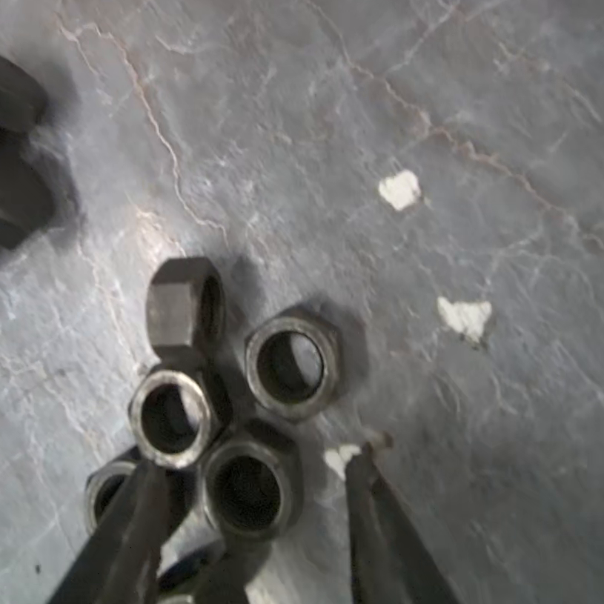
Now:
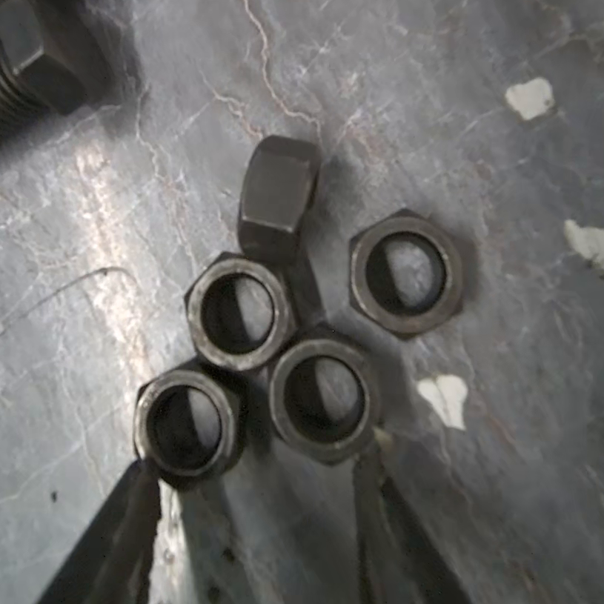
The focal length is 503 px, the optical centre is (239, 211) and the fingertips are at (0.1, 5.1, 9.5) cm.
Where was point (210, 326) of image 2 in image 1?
[152, 429]
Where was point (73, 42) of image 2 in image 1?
[8, 193]
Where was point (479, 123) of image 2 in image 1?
[357, 216]
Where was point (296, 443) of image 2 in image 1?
[227, 531]
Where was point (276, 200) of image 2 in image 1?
[171, 320]
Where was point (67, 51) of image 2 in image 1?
[2, 204]
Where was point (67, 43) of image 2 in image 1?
[2, 196]
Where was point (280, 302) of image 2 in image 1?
[203, 405]
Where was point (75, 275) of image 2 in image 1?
[40, 377]
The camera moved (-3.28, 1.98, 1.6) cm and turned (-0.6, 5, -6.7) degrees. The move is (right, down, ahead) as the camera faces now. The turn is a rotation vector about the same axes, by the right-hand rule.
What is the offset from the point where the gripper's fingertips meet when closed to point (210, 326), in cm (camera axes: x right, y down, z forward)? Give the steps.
In image 1: (152, 429)
Lens distortion: small
Corrected for the turn = (152, 429) rotated by (0.6, -5, 6.7) degrees = (81, 413)
Shift in x = 81 − 210 = -129 px
Pixels from centre = 81 − 239 = -158 px
Depth = (focal length × move right − pixels from centre × move ahead) / shift = (503 × (-3.28) − (-158) × 1.6) / (-129) = (-1649.84 − (-252.8)) / (-129) = -1397.04 / (-129) = 10.8 cm
Right of the camera ≈ -0.6 cm
Down from the camera ≈ 2.3 cm
From the fingertips = (right, down, depth) − fingertips = (-0.6, 2.3, 10.8) − (0.1, 5.1, 9.5) = (-0.7, -2.8, 1.3) cm
Between the fingers? no
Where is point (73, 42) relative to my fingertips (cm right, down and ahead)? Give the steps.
In image 1: (8, 193)
Lens distortion: small
Corrected for the turn = (8, 193) rotated by (0.6, -5, 6.7) degrees = (-43, 156)
Shift in x = -43 − 73 = -116 px
Pixels from centre = -43 − 239 = -282 px
Depth = (focal length × move right − pixels from centre × move ahead) / shift = (503 × (-3.28) − (-282) × 1.6) / (-116) = (-1649.84 − (-451.2)) / (-116) = -1198.64 / (-116) = 10.3 cm
Right of the camera ≈ -3.4 cm
Down from the camera ≈ -3.2 cm
From the fingertips = (right, down, depth) − fingertips = (-3.4, -3.2, 10.3) − (0.1, 5.1, 9.5) = (-3.5, -8.3, 0.8) cm
Between the fingers? no
